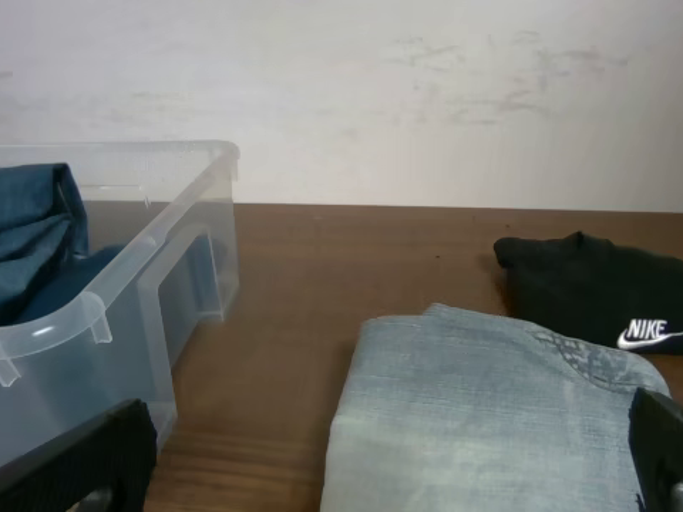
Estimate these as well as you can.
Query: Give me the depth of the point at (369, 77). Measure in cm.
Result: Estimated at 55 centimeters.
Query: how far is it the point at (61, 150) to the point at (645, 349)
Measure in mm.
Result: Approximately 520 millimeters.
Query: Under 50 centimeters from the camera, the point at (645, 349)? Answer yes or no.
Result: yes
